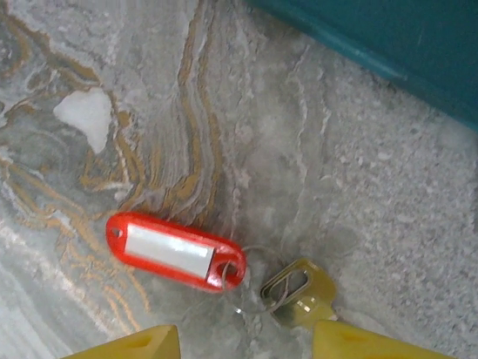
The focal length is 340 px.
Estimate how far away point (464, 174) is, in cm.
11.7
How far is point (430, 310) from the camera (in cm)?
12.0
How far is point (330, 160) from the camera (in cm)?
11.7
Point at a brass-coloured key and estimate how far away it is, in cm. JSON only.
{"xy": [298, 292], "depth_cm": 11.9}
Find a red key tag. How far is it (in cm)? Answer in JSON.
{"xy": [175, 251], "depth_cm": 11.3}
